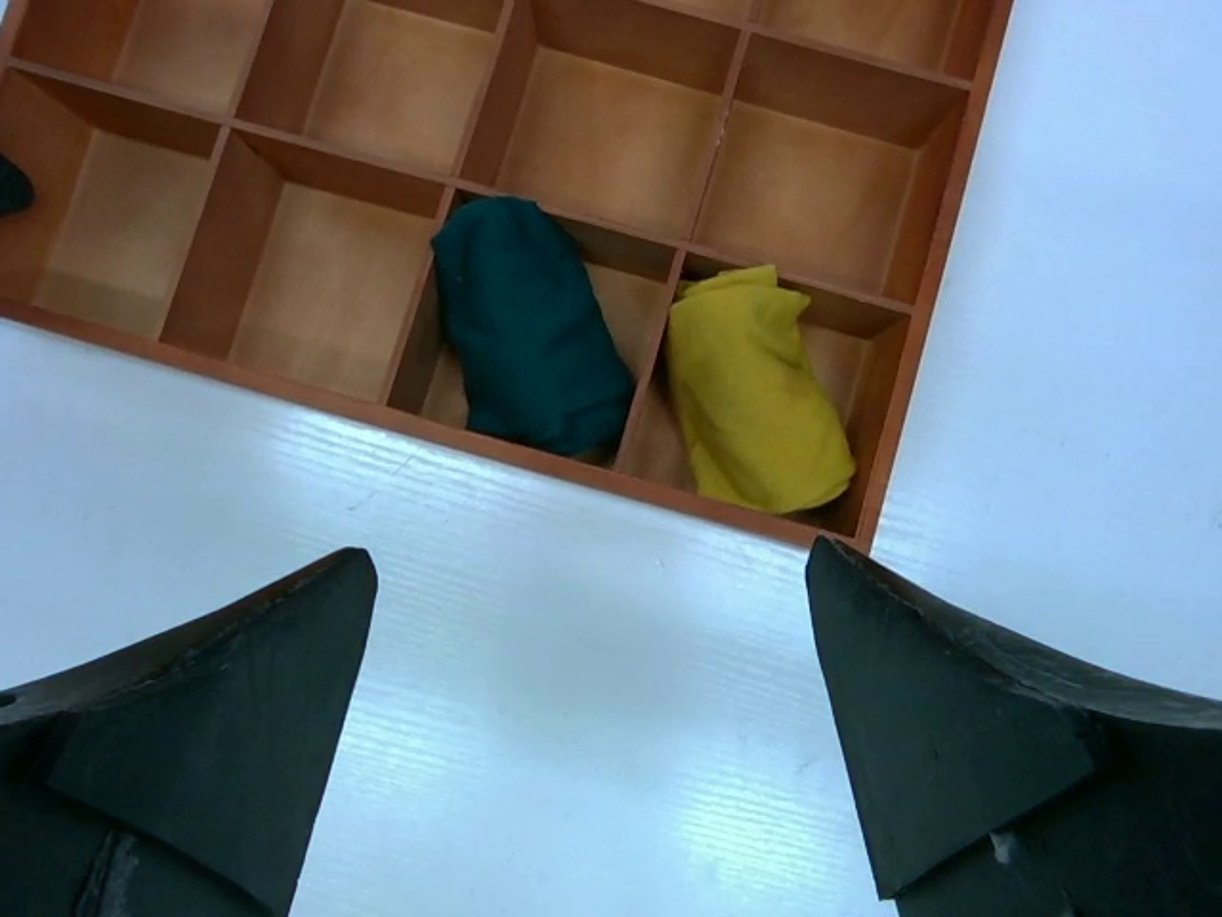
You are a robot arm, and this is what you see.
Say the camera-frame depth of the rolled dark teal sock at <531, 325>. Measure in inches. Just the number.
9.9
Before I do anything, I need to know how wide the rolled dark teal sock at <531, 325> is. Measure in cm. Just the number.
5.3
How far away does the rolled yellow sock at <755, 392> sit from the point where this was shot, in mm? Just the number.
250
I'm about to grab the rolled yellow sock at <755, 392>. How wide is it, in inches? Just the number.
2.0
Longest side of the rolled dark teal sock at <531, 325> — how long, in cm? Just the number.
8.9
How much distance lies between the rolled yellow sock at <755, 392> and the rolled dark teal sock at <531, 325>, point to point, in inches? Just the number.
3.0
